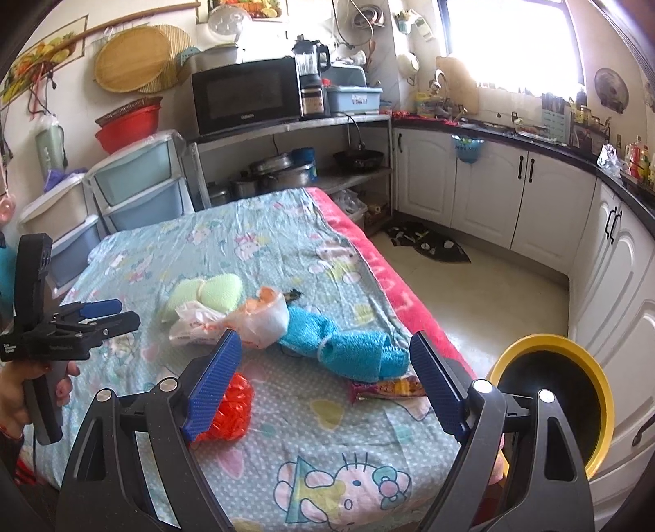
Estimate the real-world distance between the spot at pixel column 453, row 199 and the spot at pixel column 513, row 341. Use a full sentence.
The vector from the spot at pixel column 453, row 199 to the spot at pixel column 513, row 341 has a length of 0.88 m.
The spot at pixel column 469, row 225 is further than the spot at pixel column 183, row 329 by how much? Use a full sentence.
The additional distance from the camera to the spot at pixel column 469, row 225, beyond the spot at pixel column 183, row 329, is 1.05 m.
From the spot at pixel column 156, row 228, how far is the spot at pixel column 469, row 225? Use a full sentence.
The distance from the spot at pixel column 156, row 228 to the spot at pixel column 469, row 225 is 1.56 m.
Find the distance between the spot at pixel column 213, row 304 and the spot at pixel column 389, row 136. Use a full sentence.
distance from the spot at pixel column 213, row 304 to the spot at pixel column 389, row 136 is roughly 1.49 m
Depth of the spot at pixel column 156, row 228 from the viewer? Use a full sentence.
The spot at pixel column 156, row 228 has a depth from the camera of 0.67 m.
Which is nearest the camera out of the spot at pixel column 513, row 341 and the spot at pixel column 213, row 304? Use a full sentence.
Of the spot at pixel column 513, row 341 and the spot at pixel column 213, row 304, the lower depth value goes to the spot at pixel column 213, row 304.
Give me the depth of the spot at pixel column 453, row 199. Use a full sentence.
In camera coordinates, the spot at pixel column 453, row 199 has a depth of 1.32 m.
